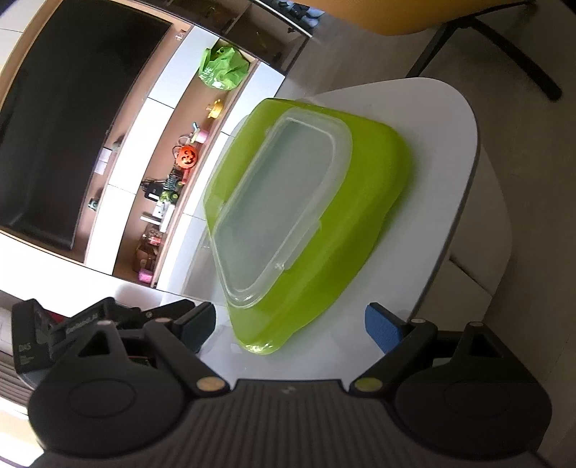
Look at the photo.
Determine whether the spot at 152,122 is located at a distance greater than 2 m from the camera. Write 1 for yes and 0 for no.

0

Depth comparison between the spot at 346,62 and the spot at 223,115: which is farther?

spot at 223,115

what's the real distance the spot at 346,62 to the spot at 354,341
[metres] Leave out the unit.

1.35

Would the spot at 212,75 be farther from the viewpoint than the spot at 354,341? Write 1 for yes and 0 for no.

1

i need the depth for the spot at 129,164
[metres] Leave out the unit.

1.37

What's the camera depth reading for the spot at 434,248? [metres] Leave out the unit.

0.15

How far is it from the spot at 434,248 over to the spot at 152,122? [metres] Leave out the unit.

1.67

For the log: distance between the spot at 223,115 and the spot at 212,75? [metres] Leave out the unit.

0.30

